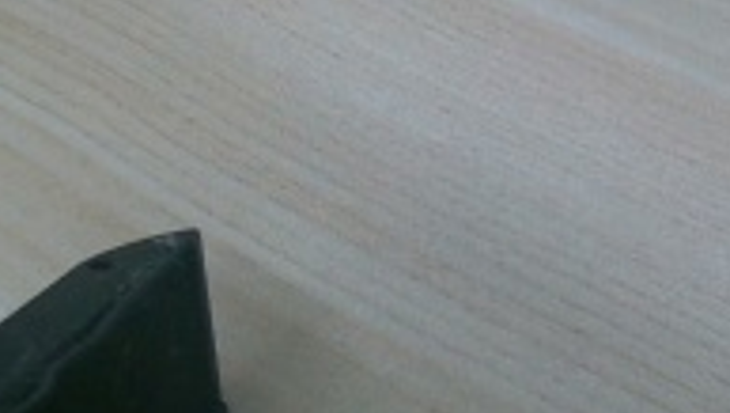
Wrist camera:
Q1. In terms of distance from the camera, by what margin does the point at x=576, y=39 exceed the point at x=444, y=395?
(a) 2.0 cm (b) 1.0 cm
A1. (a)

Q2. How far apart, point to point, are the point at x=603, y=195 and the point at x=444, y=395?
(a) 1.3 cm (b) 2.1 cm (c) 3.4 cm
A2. (c)

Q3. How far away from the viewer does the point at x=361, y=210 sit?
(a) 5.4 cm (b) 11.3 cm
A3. (b)

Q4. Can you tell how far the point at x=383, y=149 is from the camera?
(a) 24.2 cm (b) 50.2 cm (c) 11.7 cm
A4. (c)

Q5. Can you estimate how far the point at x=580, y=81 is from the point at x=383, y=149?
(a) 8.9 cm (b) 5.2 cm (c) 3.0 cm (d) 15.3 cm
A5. (c)

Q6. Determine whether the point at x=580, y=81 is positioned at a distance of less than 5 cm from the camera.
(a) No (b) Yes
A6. (a)

